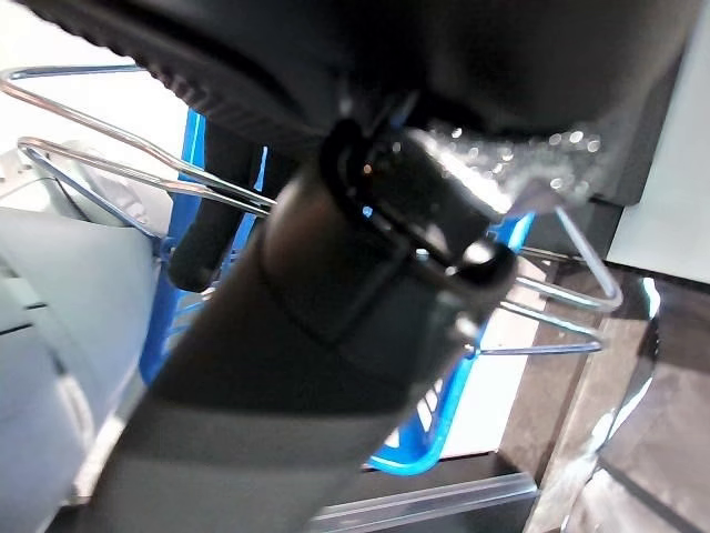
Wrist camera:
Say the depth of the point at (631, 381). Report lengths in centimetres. 82.0 centimetres
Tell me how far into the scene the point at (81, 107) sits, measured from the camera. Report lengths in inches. 17.6 inches
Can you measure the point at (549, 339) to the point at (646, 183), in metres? 0.398 metres
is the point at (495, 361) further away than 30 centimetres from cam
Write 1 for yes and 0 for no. 1
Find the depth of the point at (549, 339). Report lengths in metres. 0.836 metres
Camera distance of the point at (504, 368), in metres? 0.866 metres
